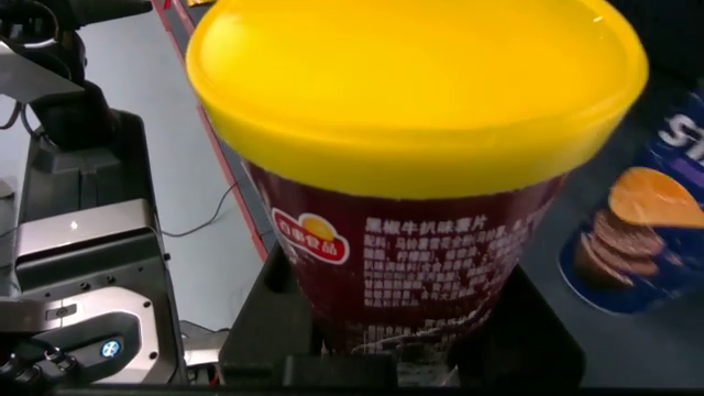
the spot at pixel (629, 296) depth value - 21.7 cm
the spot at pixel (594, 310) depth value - 23.0 cm
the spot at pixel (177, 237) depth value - 120.2 cm
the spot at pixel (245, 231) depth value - 120.2 cm
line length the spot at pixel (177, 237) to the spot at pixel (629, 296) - 124.3 cm
